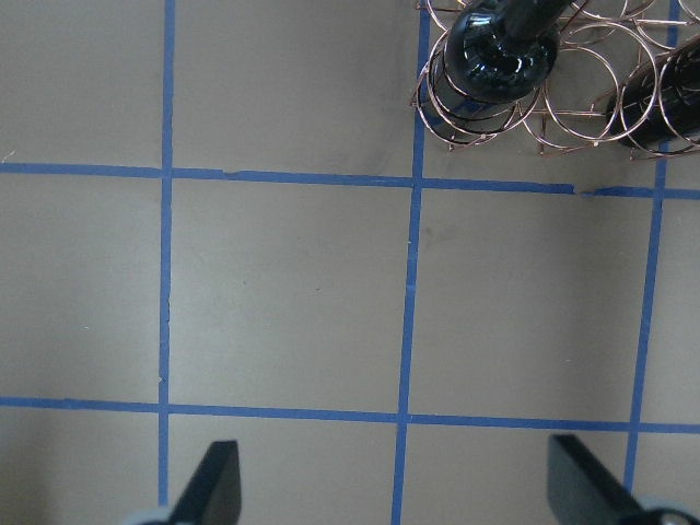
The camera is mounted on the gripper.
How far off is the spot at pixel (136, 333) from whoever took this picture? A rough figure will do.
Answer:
20 inches
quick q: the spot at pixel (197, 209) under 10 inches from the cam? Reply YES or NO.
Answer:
NO
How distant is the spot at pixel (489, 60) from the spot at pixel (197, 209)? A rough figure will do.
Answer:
12 inches
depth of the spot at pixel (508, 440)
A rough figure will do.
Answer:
20 inches
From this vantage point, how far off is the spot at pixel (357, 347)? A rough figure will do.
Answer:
20 inches
